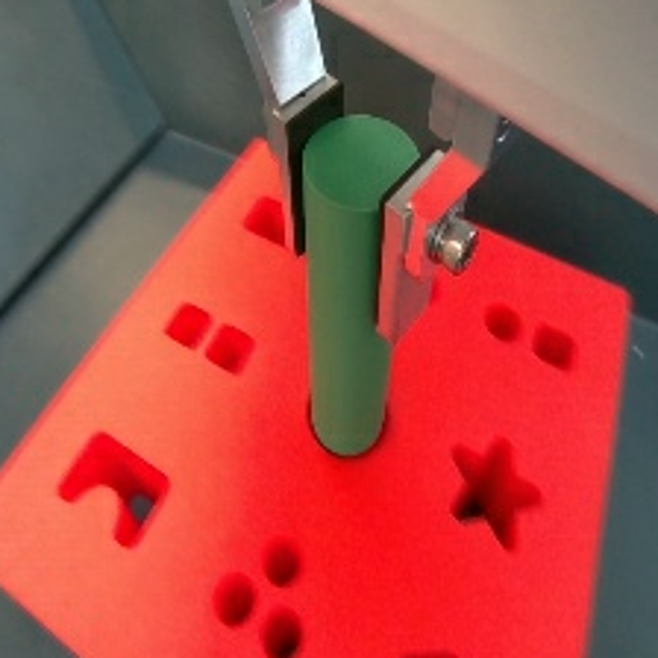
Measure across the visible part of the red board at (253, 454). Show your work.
Real size ~ 23.1 cm
Edges: (68, 383), (595, 586)
Size in the image = sqrt((595 - 68)**2 + (586 - 383)**2) = 565 px
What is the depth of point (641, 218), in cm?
26.8
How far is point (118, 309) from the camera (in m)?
0.295
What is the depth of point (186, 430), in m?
0.200
